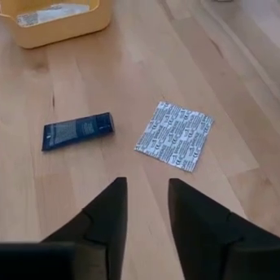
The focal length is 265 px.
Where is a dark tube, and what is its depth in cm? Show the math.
Pixel: (76, 130)
Opposite edges: (42, 139), (112, 121)
Size in pixels = √((112 − 42)² + (139 − 121)²) = 72 px
True size ≈ 10.2 cm
Depth = focal length × true size ÷ size in pixels = 265 × 10.2 ÷ 72 = 37.5 cm
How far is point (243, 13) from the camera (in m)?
0.49
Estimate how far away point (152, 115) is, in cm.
38.3
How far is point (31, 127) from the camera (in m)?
0.39
